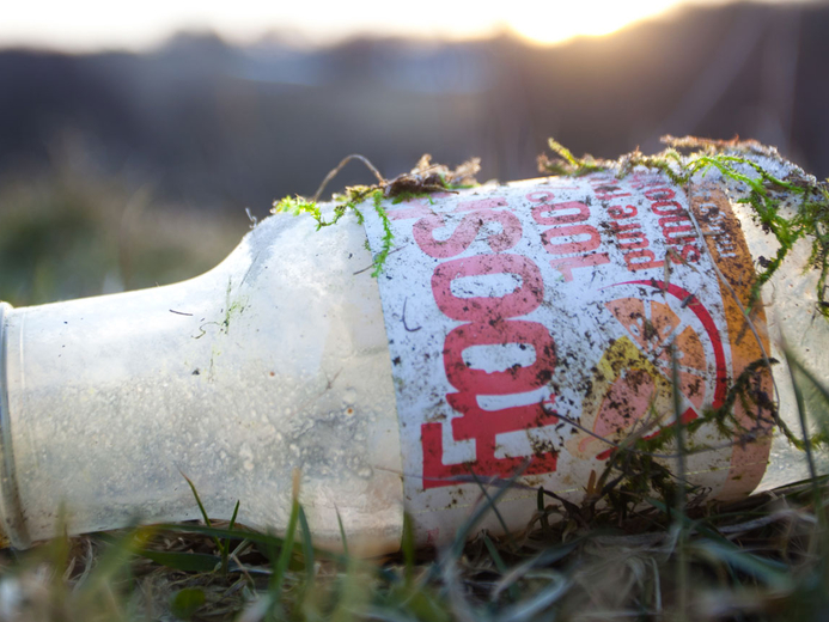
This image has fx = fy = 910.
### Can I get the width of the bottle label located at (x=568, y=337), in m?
0.06m

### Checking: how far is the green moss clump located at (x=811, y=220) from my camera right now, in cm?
15cm

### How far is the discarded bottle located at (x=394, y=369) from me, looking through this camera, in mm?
136mm

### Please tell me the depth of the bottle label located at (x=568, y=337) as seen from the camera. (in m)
0.14m

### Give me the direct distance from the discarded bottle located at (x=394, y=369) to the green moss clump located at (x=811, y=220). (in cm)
7cm

